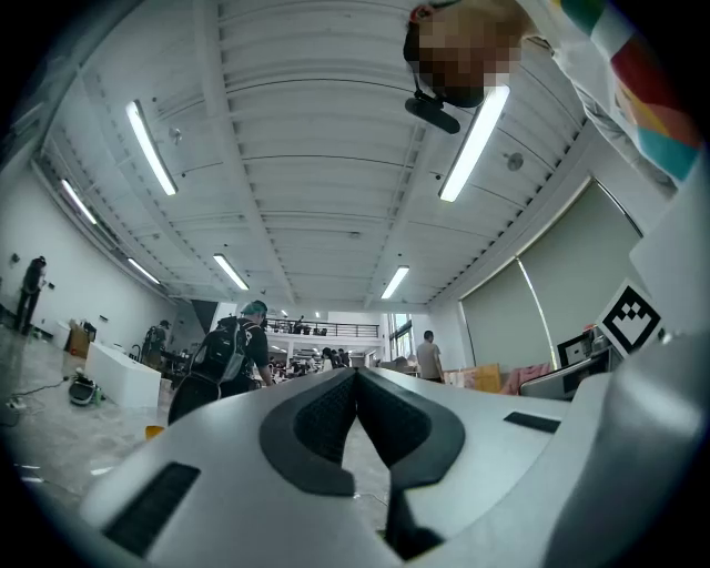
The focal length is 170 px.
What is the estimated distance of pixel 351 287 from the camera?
3.882 metres

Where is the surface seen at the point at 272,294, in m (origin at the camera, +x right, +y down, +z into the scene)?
(-2.133, 0.223, 4.233)

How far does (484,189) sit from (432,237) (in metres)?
1.009

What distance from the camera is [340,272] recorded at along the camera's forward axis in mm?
3307

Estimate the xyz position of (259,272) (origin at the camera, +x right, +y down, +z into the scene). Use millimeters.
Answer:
(-2001, -297, 3332)

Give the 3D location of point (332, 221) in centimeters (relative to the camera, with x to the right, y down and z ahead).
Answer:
(-27.5, -88.0, 218.5)

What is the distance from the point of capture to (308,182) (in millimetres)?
1676

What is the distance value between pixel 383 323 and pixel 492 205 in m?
4.275

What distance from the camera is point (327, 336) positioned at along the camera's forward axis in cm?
506.5

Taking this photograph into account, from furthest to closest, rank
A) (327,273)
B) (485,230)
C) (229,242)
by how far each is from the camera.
(327,273)
(229,242)
(485,230)

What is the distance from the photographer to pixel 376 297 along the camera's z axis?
431.0 centimetres

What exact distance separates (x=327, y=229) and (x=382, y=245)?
34.82 inches

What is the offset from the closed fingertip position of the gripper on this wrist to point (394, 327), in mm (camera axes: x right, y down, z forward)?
(1317, 1270, 5055)

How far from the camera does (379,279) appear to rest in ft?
11.125

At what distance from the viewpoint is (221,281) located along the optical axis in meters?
3.674

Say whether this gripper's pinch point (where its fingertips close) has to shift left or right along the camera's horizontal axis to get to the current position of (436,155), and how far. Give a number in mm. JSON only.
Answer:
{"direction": "right", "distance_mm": 836}

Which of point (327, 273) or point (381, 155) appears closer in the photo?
point (381, 155)

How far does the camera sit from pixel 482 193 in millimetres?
1626

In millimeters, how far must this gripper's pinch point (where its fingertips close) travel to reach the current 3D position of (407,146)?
1916

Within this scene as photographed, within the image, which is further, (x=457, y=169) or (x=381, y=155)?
(x=381, y=155)

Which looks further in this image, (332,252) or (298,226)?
(332,252)

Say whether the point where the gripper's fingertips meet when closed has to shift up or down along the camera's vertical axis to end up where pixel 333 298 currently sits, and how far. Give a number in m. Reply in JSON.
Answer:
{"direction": "down", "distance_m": 0.290}

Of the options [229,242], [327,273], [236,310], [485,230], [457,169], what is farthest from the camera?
[236,310]

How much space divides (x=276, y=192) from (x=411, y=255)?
225.0cm

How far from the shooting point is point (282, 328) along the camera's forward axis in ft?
16.877

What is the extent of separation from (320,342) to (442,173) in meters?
5.005

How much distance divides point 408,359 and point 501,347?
2788mm
